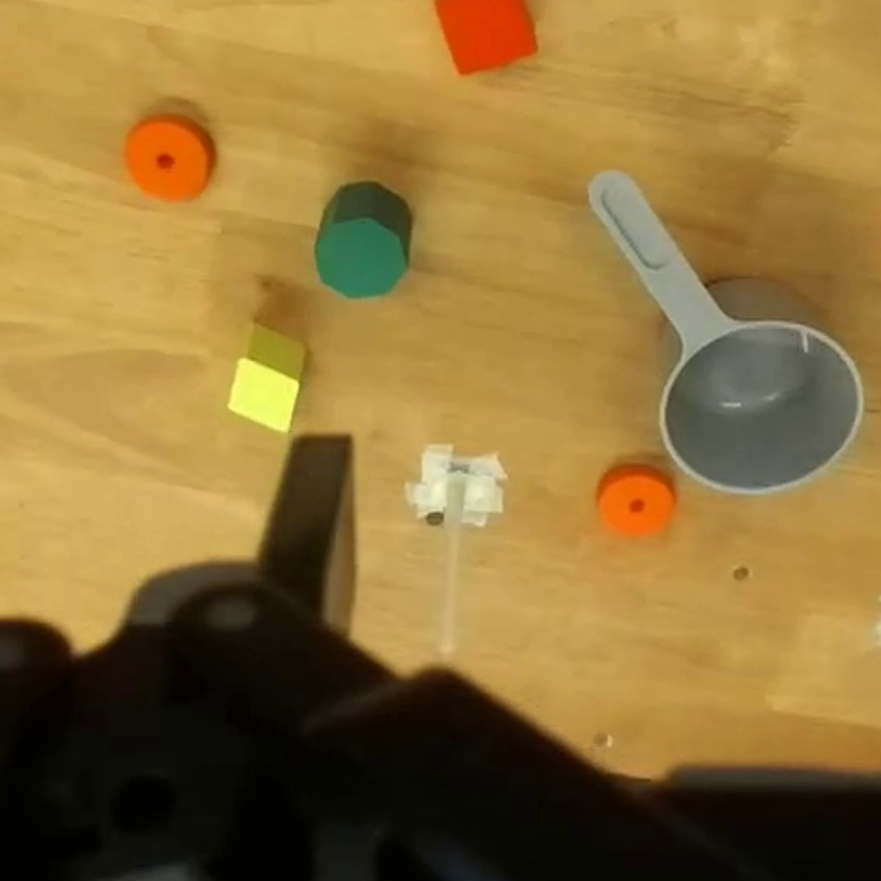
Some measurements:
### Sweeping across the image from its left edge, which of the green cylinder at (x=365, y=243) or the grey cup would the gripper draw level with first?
the green cylinder

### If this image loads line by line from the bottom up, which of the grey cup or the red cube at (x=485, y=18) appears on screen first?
the grey cup

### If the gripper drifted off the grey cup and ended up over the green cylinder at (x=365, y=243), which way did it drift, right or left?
left

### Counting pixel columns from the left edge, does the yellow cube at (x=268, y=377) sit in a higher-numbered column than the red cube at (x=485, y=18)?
no

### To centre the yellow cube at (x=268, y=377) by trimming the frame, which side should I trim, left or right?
right

